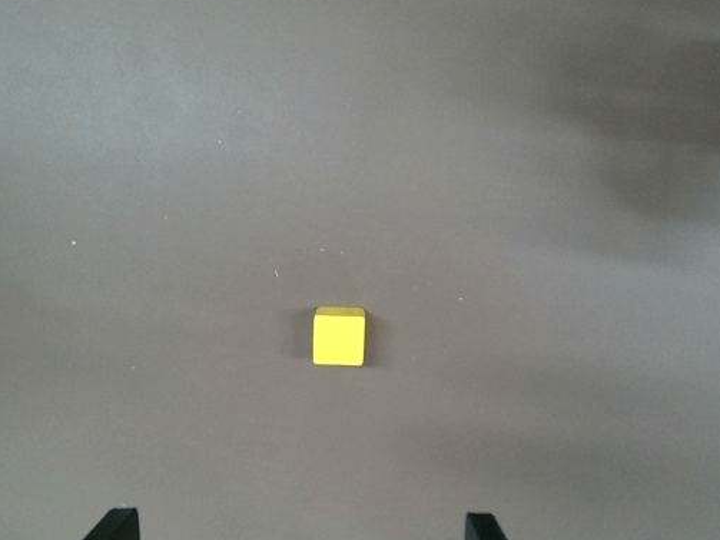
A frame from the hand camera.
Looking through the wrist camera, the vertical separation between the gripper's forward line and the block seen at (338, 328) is 1.2 centimetres up.
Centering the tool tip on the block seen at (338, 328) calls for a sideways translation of 0.9 centimetres to the right.
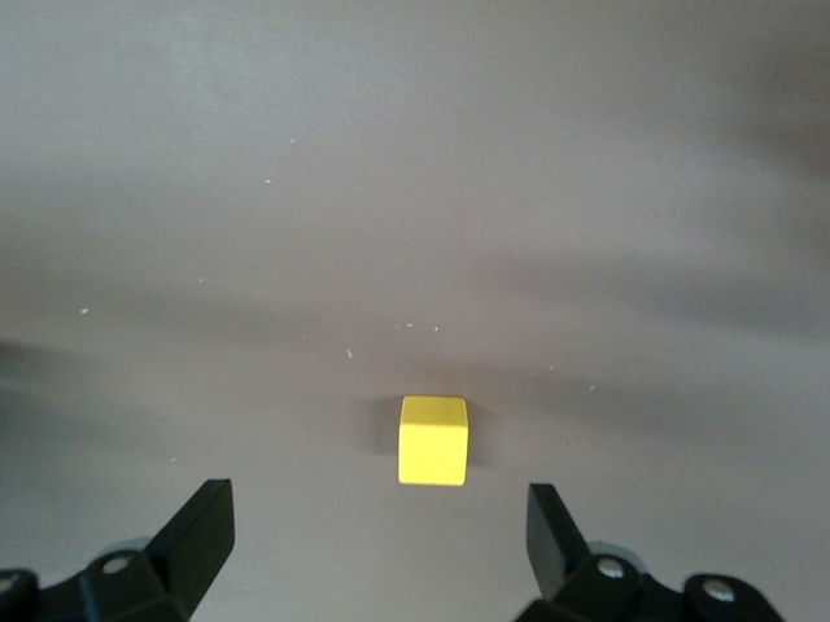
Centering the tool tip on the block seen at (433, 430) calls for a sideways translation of 2.4 centimetres to the right.
